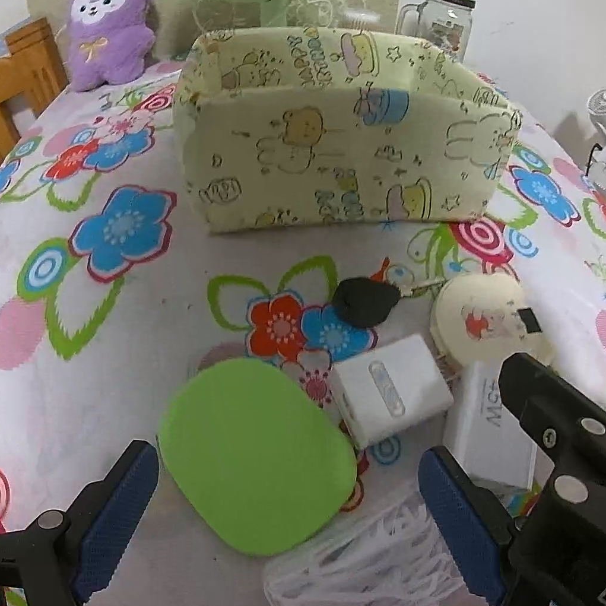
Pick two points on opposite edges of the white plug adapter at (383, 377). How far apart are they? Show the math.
Real size ~ 3.8 cm
Endpoints: (371, 350), (407, 428)
Apparent size = sqrt((407 - 371)**2 + (428 - 350)**2) = 86 px
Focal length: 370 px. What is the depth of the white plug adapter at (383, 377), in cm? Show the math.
Depth = focal length * real size / apparent size = 370 * 3.8 / 86 = 16.3 cm
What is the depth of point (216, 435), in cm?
16.3
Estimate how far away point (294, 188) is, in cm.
19.4
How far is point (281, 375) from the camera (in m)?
0.18
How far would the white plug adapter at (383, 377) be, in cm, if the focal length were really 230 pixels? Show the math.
Depth = focal length * real size / apparent size = 230 * 3.8 / 86 = 10.2 cm
